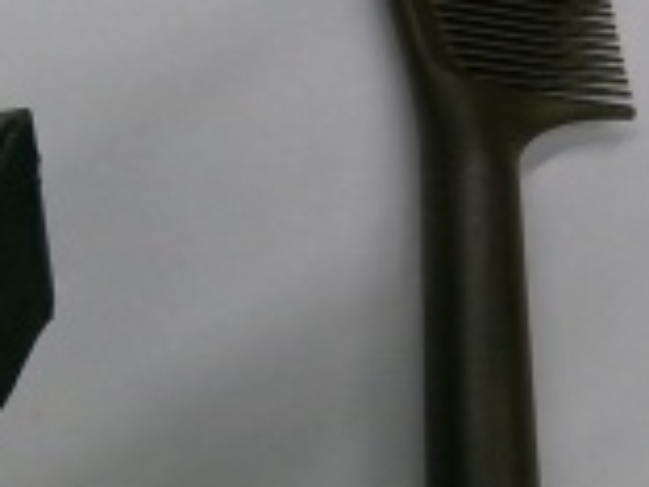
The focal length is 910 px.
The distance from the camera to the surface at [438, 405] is 157mm.
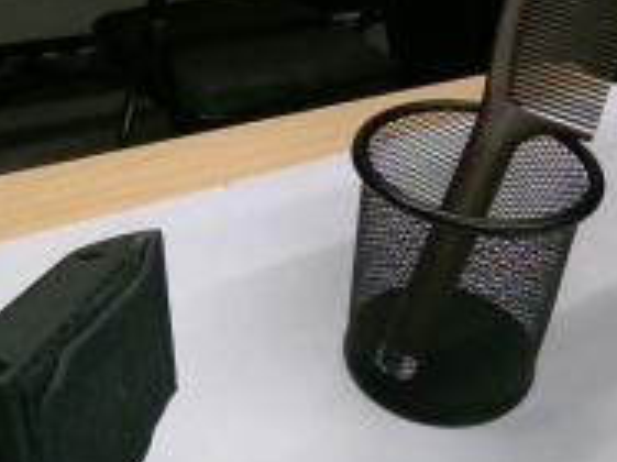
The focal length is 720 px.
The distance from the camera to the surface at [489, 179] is 272mm.
